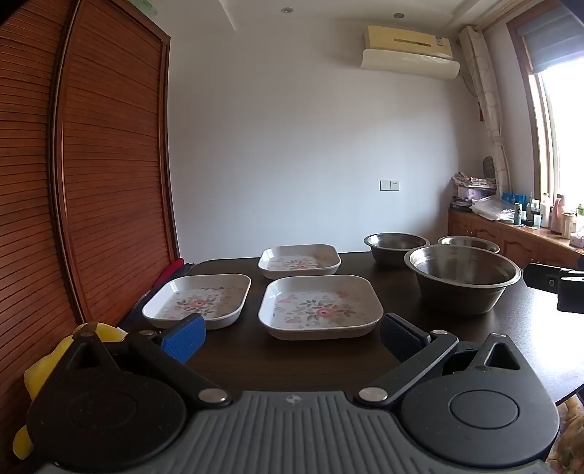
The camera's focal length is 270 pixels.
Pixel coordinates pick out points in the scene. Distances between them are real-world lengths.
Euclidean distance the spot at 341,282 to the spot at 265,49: 2.3 meters
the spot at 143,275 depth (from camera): 1.1 meters
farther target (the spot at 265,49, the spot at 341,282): The spot at 265,49
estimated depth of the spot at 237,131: 2.1 meters
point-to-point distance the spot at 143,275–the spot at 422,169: 2.2 meters
